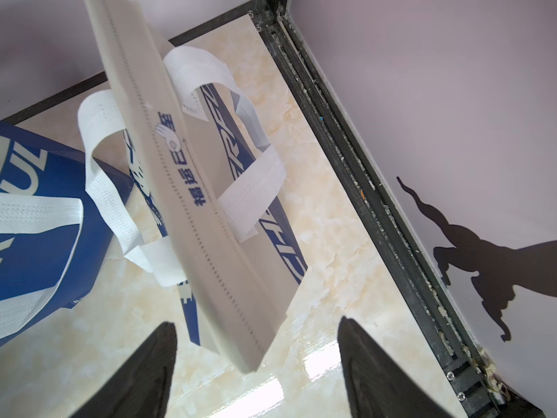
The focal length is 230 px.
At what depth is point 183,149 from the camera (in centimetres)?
12.0

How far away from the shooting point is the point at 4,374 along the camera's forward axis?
29.6 centimetres

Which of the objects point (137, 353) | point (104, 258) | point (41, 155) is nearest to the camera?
point (137, 353)

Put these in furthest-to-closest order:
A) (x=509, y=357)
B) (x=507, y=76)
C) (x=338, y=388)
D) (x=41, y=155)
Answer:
(x=509, y=357) > (x=338, y=388) > (x=507, y=76) > (x=41, y=155)

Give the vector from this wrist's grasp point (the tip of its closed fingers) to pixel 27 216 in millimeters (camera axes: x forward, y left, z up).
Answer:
(58, 175, 42)

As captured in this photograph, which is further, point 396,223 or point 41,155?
point 396,223

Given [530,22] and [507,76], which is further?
[507,76]

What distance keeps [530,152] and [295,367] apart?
0.348 meters

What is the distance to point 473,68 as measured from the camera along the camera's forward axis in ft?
0.774

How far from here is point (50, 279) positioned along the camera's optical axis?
7.94 inches

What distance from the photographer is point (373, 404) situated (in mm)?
81

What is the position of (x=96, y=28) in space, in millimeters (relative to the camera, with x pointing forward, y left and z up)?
(103, 89, 82)

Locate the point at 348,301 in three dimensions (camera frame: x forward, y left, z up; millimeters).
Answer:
(365, -102, -127)

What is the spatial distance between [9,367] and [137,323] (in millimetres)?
179

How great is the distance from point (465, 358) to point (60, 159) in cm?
59.1

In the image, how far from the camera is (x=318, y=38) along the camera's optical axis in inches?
16.07

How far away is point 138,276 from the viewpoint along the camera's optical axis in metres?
0.331

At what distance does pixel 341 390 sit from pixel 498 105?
1.204 feet

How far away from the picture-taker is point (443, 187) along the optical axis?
336mm

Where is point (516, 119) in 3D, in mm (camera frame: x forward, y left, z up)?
(228, -210, 75)

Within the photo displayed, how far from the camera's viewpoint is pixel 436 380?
1.207ft

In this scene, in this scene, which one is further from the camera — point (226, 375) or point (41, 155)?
point (226, 375)

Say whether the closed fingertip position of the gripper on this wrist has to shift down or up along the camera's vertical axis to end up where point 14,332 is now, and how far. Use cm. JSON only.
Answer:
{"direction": "down", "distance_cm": 4.9}

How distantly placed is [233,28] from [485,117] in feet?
1.236

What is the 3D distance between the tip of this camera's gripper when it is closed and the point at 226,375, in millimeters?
302

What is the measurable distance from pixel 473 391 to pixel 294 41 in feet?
1.994

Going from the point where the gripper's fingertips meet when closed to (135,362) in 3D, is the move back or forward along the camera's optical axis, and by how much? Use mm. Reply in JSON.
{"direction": "back", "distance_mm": 28}
